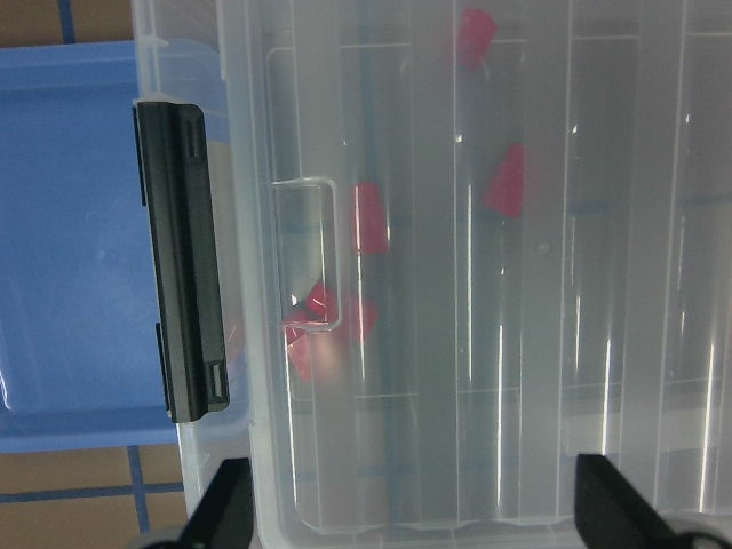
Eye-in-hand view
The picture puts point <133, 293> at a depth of 465 mm.
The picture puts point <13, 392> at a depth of 478 mm.
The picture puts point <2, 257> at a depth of 456 mm.
